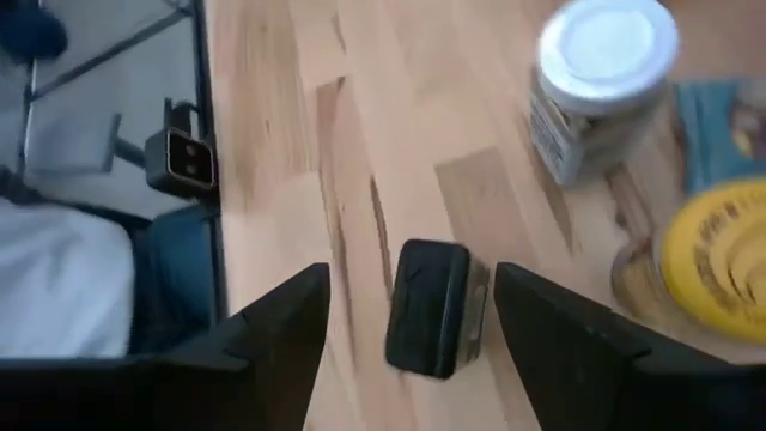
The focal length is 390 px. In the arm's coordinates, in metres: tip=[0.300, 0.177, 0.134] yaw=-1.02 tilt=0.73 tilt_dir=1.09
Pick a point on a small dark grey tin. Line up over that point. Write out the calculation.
Small dark grey tin: pixel (432, 308)
Going straight down, the gripper lands at: (467, 293)
Gap right in the picture ≈ -0.014 m
Gap up in the picture ≈ -0.006 m
Picture right, in the arm's axes = (cos(yaw), sin(yaw)) = (cos(-1.02), sin(-1.02)) = (0.523, -0.852)
Picture up, in the arm's axes = (-sin(yaw), cos(yaw)) = (0.852, 0.523)
Move = gap right · picture right + gap up · picture up = -0.014 · (0.523, -0.852) + (-0.006) · (0.852, 0.523) = (-0.012, 0.009) m
New position = tip + move = (0.300, 0.177) + (-0.012, 0.009) = (0.288, 0.186) m
Distance to move = √((-0.012)² + 0.009²) = 0.015 m
Lined up to begin with (within 0.02 m)? 0.015 < 0.02, so yes
